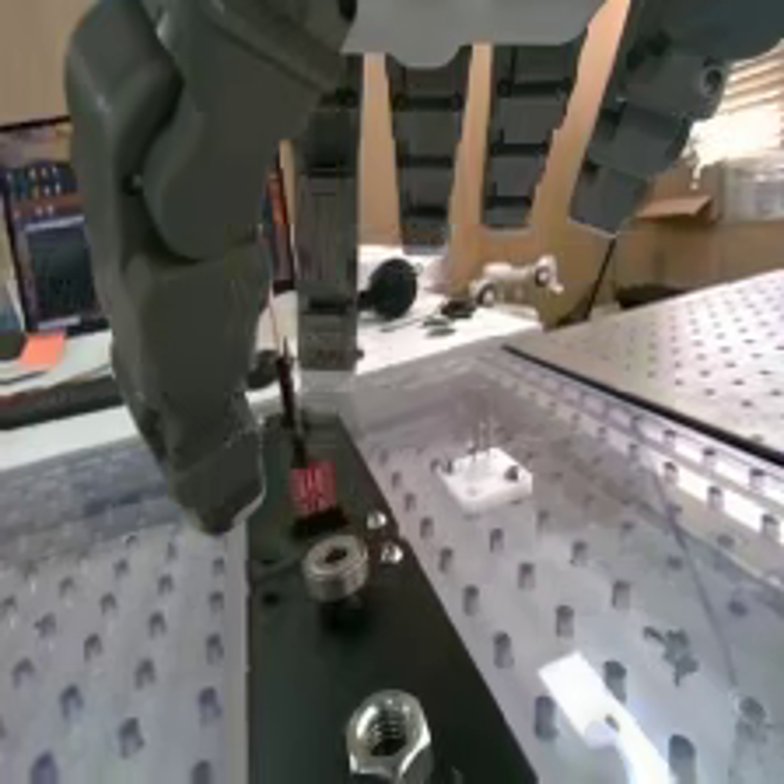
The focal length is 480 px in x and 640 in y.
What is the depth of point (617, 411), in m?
0.306
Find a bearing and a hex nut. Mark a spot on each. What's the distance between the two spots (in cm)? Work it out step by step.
Bearing: at (337, 565), depth ≈ 17.0 cm
Hex nut: at (390, 733), depth ≈ 11.5 cm
Gap across the image ≈ 2.5 cm
Depth gap = 17.0 − 11.5 = 5.5 cm
Straight-line distance = √(gap across the image² + depth gap²) = √(2.5² + 5.5²) = 6.0 cm
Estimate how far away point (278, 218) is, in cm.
99.0
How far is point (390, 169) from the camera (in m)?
2.537
